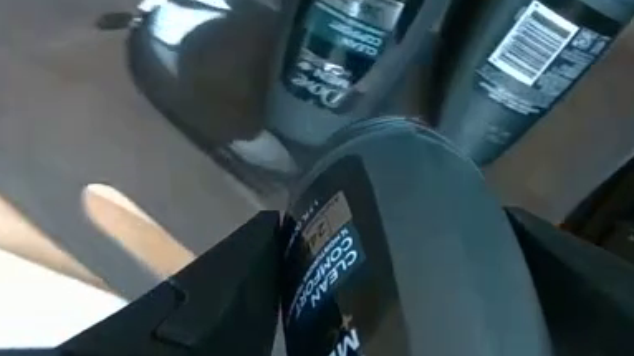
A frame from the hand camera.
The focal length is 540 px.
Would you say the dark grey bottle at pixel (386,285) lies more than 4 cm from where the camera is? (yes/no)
Yes
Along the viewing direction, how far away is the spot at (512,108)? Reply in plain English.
16.3 cm.
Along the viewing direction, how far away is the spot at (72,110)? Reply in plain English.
20.0 cm from the camera.
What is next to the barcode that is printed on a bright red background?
The barcode's background is white, not red.
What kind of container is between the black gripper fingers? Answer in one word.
Bottle
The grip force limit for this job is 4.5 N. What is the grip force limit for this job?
4.5 N
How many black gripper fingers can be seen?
Two
